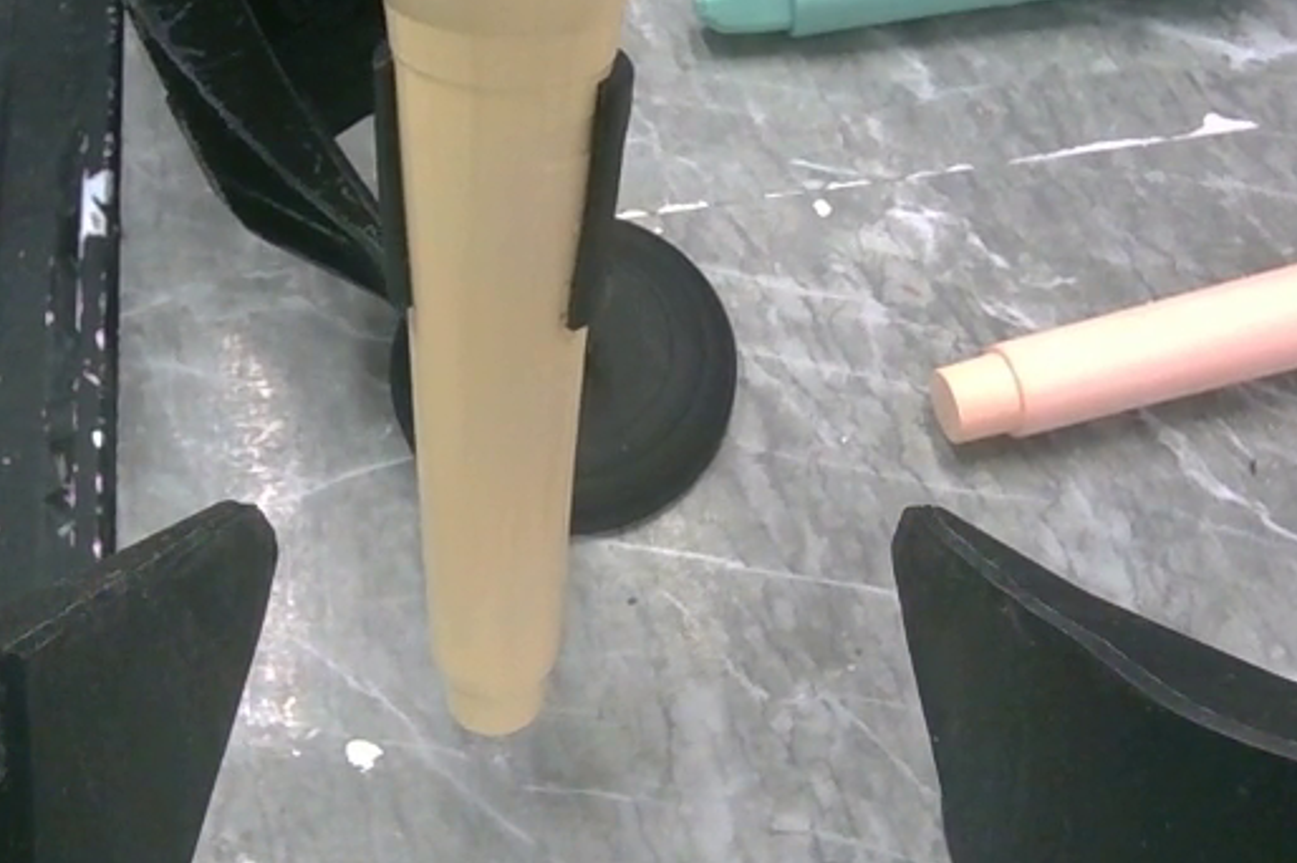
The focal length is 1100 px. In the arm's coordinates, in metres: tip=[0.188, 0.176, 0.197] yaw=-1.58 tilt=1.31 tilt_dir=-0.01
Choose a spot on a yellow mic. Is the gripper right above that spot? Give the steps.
Yellow mic: at (495, 304)
Where the gripper would land: (594, 742)
Error right in the image ≈ -0.014 m
Error up in the image ≈ 0.047 m
Image right, in the arm's axes = (cos(yaw), sin(yaw)) = (cos(-1.58), sin(-1.58)) = (-0.009, -1.000)
Image up, in the arm's axes = (-sin(yaw), cos(yaw)) = (1.000, -0.009)
Move = error right · image right + error up · image up = -0.014 · (-0.009, -1.000) + 0.047 · (1.000, -0.009) = (0.047, 0.014) m
Target = tip + move = (0.188, 0.176) + (0.047, 0.014) = (0.235, 0.190) m
Length of the move = √(0.047² + 0.014²) = 0.049 m
Lined up (within 0.02 m)? 0.049 ≥ 0.02, so no
